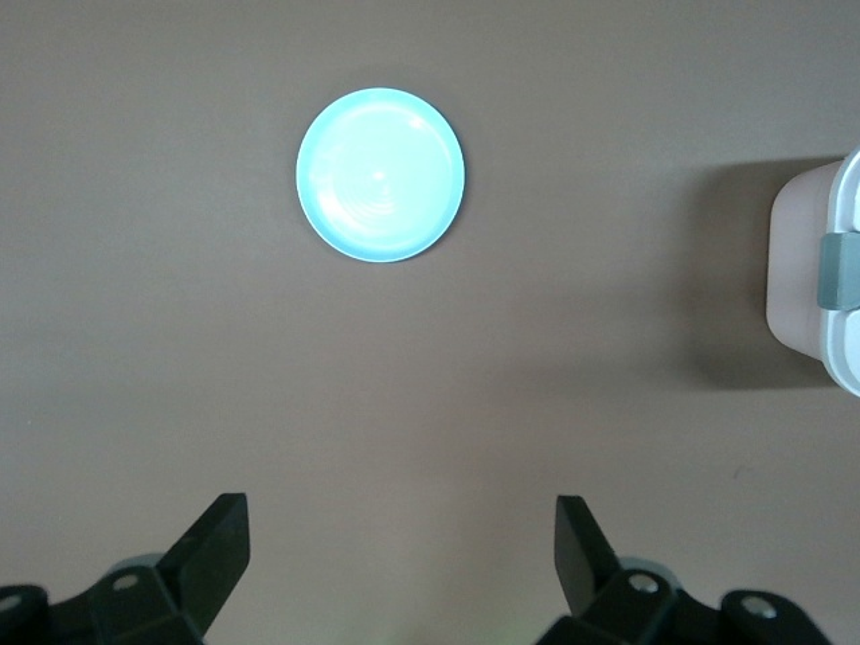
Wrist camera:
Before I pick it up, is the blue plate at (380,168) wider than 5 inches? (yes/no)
yes
